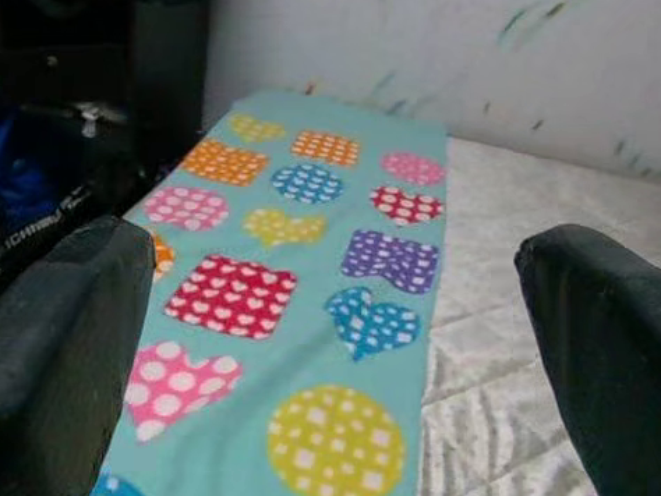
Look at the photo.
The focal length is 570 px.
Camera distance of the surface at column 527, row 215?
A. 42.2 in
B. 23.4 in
A
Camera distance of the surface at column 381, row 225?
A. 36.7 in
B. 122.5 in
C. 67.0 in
A
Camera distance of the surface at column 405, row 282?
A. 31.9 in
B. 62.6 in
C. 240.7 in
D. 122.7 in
A
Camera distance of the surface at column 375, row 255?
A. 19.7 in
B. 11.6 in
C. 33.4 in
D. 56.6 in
C
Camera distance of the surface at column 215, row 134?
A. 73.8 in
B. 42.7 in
B
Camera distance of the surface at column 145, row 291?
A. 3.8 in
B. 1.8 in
A
